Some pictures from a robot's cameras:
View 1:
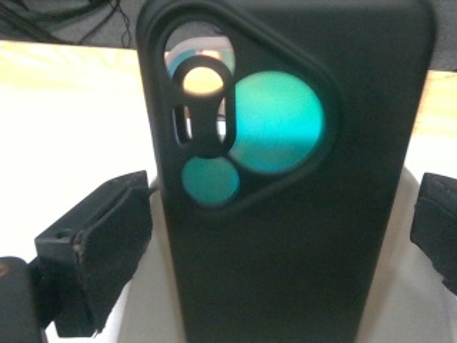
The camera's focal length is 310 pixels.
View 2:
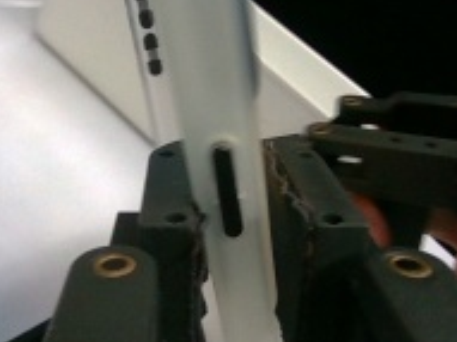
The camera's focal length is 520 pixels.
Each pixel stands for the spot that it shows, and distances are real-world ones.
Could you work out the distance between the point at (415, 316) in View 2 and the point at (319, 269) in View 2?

1.6 centimetres

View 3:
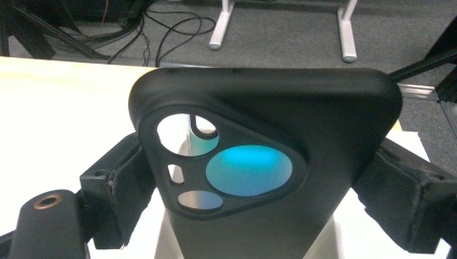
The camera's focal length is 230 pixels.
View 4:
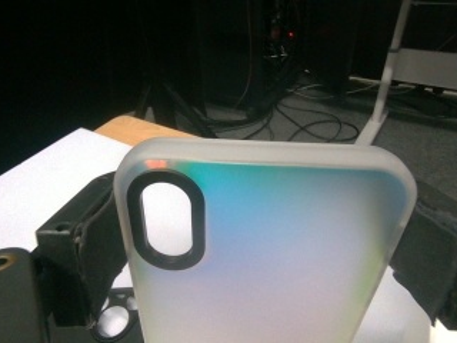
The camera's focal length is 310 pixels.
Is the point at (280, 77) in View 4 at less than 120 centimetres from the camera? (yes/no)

no

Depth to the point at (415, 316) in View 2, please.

6.3 centimetres

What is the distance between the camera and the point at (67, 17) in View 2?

33.9 centimetres

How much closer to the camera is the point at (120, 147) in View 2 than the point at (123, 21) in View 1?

100.3 centimetres

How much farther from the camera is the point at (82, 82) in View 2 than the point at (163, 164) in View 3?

27.8 centimetres

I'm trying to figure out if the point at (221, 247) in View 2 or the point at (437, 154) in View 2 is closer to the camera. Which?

the point at (221, 247) in View 2

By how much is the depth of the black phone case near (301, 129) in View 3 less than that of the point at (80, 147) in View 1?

17.0 centimetres

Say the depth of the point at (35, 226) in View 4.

38.9 centimetres

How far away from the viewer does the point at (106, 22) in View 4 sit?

127.3 centimetres

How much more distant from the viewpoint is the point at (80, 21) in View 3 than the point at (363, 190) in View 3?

125.1 centimetres

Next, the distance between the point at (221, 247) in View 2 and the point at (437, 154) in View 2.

9.3 centimetres

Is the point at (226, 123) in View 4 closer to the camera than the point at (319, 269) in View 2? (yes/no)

no

